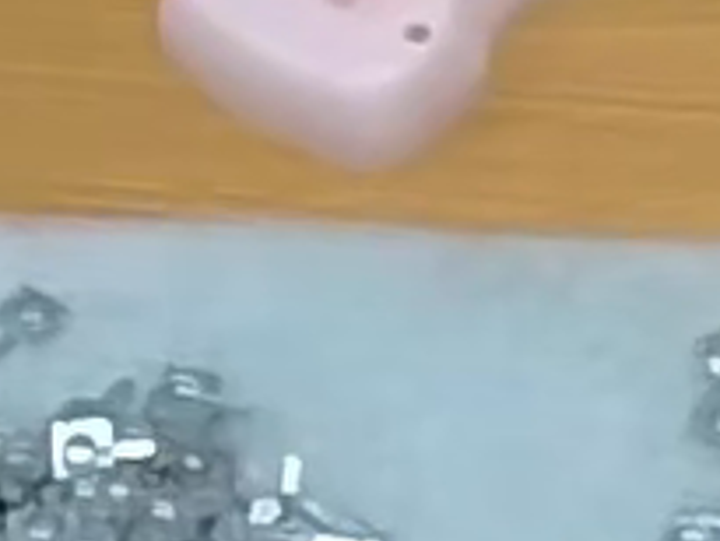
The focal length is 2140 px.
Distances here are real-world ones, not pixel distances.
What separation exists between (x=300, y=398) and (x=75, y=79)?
81 millimetres

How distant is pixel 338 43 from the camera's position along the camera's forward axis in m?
0.35

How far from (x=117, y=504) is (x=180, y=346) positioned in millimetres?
31

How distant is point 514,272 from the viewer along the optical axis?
0.33m

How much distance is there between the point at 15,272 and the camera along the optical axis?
335 mm

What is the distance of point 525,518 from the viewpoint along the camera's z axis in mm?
304

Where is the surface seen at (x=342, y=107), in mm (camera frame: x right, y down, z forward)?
(-3, -26, 346)

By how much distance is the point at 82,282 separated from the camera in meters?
0.34

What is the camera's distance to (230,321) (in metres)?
0.33

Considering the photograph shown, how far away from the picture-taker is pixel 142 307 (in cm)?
33.2

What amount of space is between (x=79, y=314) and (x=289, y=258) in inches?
1.32

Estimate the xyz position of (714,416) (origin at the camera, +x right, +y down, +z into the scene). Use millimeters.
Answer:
(52, 21, 312)

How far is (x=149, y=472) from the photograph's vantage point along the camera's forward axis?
0.31 metres

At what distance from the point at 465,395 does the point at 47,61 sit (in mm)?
102

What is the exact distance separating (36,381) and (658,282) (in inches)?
3.77

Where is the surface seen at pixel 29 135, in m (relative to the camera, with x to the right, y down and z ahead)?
(-0.054, -0.022, 0.357)

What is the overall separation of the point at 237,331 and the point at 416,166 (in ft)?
0.14

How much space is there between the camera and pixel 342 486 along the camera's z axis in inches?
12.08
